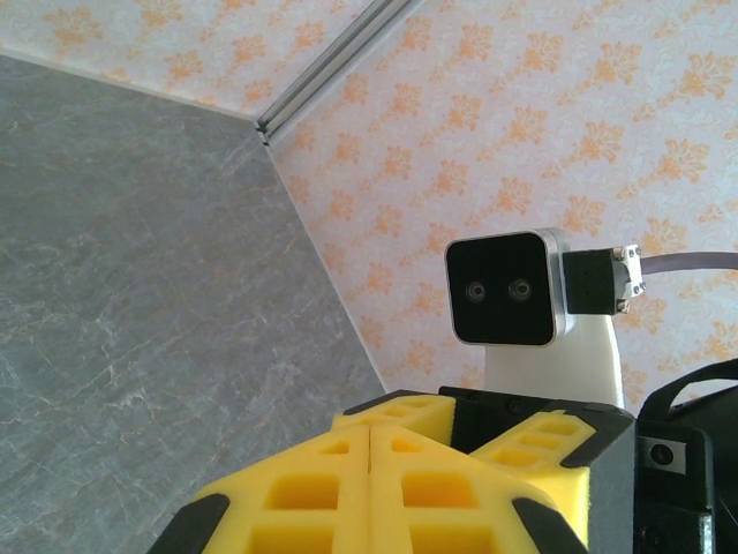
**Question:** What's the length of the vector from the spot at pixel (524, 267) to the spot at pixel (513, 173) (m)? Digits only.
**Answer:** 0.51

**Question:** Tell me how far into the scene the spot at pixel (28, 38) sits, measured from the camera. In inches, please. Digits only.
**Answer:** 19

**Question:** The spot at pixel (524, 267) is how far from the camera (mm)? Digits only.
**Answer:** 163

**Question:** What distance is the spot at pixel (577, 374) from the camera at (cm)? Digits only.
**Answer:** 16

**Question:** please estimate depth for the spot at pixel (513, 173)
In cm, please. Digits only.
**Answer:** 63

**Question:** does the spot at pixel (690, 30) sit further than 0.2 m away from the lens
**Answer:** Yep.

